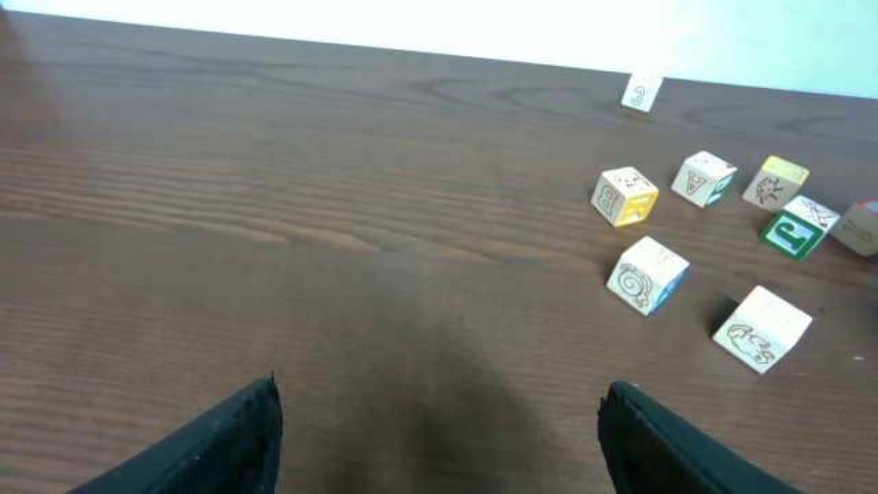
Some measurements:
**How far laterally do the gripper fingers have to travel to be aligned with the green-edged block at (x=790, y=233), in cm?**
24.7 centimeters to the right

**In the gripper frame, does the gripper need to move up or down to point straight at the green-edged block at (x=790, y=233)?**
down

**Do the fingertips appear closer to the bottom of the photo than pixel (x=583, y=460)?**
no

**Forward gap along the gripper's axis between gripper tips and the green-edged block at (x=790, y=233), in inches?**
8.5 inches

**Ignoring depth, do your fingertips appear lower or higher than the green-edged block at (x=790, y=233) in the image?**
lower

